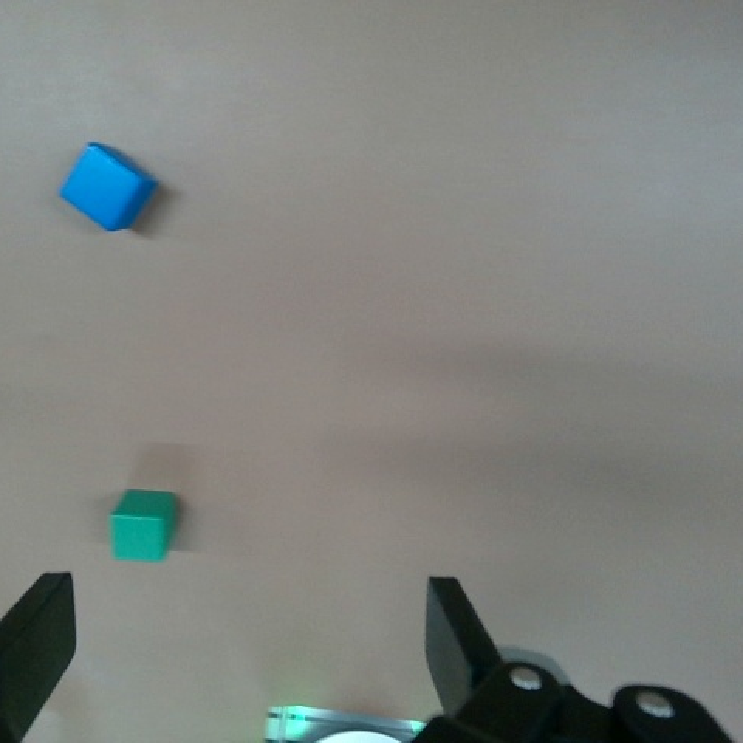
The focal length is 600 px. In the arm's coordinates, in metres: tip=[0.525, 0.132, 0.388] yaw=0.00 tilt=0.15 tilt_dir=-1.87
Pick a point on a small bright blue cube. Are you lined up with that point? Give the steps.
Small bright blue cube: at (109, 186)
Spot straight below the gripper: (298, 327)
Gap right in the image ≈ -0.144 m
Gap up in the image ≈ 0.122 m
Image right, in the arm's axes = (cos(yaw), sin(yaw)) = (cos(0.00), sin(0.00)) = (1.000, 0.000)
Image up, in the arm's axes = (-sin(yaw), cos(yaw)) = (0.000, 1.000)
Move = gap right × image right + gap up × image up = -0.144 × (1.000, 0.000) + 0.122 × (0.000, 1.000) = (-0.144, 0.122) m
Target = tip + move = (0.525, 0.132) + (-0.144, 0.122) = (0.381, 0.254) m
Distance to move = √((-0.144)² + 0.122²) = 0.189 m
Lined up (within 0.02 m)? 0.189 ≥ 0.02, so no
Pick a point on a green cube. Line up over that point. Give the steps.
Green cube: at (143, 519)
Spot straight below the gripper: (298, 327)
Gap right in the image ≈ -0.146 m
Gap up in the image ≈ -0.173 m
Image right, in the arm's axes = (cos(yaw), sin(yaw)) = (cos(0.00), sin(0.00)) = (1.000, 0.000)
Image up, in the arm's axes = (-sin(yaw), cos(yaw)) = (0.000, 1.000)
Move = gap right × image right + gap up × image up = -0.146 × (1.000, 0.000) + (-0.173) × (0.000, 1.000) = (-0.146, -0.173) m
Target = tip + move = (0.525, 0.132) + (-0.146, -0.173) = (0.379, -0.041) m
Distance to move = √((-0.146)² + (-0.173)²) = 0.226 m
Already lined up (within 0.02 m)? 0.226 ≥ 0.02, so no
